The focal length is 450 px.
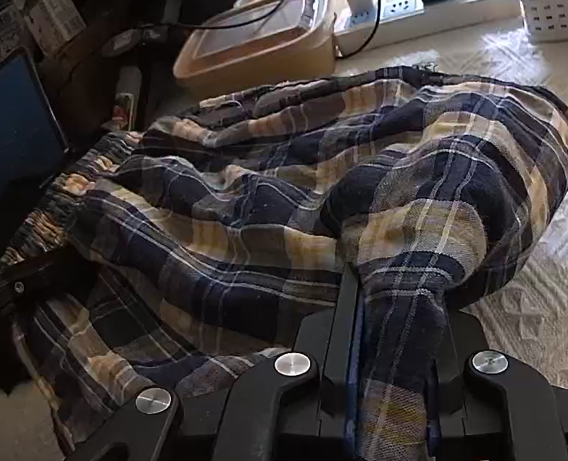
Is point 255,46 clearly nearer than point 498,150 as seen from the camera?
No

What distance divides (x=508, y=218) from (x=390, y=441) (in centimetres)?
6.0

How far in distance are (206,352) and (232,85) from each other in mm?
315

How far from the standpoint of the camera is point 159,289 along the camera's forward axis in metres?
0.153

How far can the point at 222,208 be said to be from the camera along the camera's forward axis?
0.149m

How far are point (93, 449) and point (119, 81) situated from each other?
47.5 cm

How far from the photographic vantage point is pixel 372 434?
0.265 feet

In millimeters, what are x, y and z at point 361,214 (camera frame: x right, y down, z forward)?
(19, -4, 108)

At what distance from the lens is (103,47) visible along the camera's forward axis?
0.470 metres

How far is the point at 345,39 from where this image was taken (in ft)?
1.318

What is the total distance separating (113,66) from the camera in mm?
507

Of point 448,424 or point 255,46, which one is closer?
point 448,424

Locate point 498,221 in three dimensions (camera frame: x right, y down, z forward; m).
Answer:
(0.051, -0.001, 0.098)

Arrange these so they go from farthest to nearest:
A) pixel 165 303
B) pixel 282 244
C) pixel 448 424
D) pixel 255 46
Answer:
pixel 255 46 → pixel 165 303 → pixel 282 244 → pixel 448 424

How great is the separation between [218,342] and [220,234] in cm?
3.5

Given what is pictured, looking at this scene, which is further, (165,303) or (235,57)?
(235,57)

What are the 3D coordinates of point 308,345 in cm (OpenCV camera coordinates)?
(0.4, 2.4, 9.0)

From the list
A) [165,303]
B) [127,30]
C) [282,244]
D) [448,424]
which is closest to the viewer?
[448,424]

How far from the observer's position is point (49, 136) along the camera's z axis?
50.8 centimetres

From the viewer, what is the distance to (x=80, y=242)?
6.76 inches

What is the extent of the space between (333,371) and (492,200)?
0.055 metres

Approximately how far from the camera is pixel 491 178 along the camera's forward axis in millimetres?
98

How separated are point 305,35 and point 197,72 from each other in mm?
110
